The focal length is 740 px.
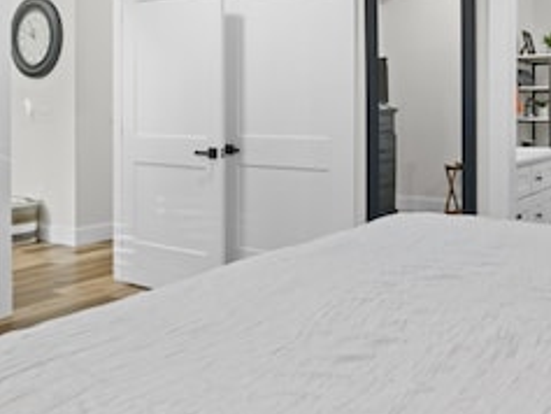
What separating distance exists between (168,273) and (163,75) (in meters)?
1.25

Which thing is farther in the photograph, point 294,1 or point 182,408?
point 294,1

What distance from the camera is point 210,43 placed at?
172 inches

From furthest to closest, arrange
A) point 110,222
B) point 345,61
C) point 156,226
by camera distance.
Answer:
point 110,222 → point 156,226 → point 345,61

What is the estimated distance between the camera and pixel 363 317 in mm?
1524

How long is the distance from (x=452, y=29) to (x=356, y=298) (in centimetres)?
330

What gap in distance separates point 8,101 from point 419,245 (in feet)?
9.17

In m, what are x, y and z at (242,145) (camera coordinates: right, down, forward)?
(-0.20, -0.39, 4.53)

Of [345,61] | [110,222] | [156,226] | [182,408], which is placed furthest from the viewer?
[110,222]

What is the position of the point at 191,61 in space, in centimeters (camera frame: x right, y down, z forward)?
(-52, -90, 448)

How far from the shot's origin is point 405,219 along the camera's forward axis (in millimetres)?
2586

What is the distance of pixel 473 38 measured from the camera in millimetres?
3636

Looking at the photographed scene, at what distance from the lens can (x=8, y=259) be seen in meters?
4.21

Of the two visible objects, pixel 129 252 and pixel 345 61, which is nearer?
pixel 345 61

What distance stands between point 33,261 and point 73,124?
3.96 feet

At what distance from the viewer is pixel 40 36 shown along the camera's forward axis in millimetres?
6251

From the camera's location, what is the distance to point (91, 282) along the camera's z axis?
504 cm

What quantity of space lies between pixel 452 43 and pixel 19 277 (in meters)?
3.28

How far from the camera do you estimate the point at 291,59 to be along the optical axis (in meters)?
4.27

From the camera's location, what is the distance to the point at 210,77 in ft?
14.4

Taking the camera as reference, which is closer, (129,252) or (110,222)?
(129,252)

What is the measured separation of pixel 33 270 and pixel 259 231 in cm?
184

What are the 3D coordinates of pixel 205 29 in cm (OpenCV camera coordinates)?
(-43, -108, 437)
